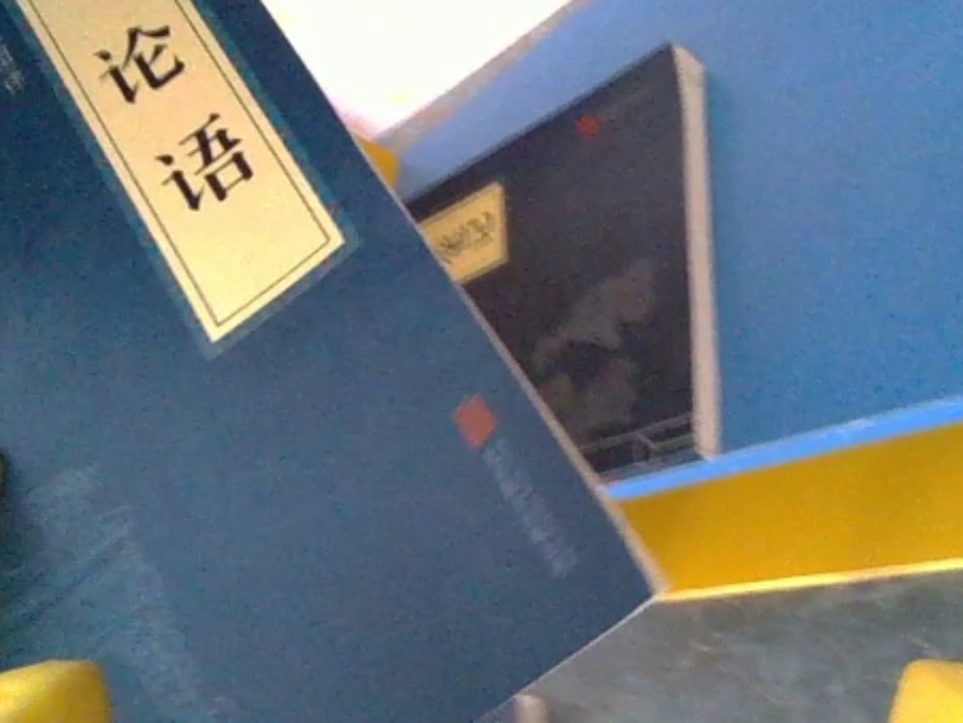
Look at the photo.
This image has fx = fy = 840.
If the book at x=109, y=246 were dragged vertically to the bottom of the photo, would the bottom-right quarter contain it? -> no
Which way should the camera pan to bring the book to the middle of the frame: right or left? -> left
